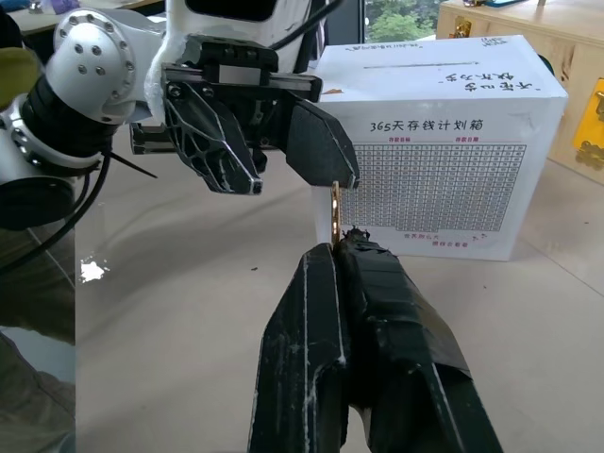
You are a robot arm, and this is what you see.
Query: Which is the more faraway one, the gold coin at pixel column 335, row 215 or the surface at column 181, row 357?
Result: surface at column 181, row 357
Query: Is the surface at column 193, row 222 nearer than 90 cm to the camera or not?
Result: yes
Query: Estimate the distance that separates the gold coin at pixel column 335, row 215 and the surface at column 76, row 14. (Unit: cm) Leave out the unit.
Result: 20
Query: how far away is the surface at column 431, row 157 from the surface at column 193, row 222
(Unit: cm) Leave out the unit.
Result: 24
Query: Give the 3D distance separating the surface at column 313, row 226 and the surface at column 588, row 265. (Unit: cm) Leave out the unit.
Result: 22
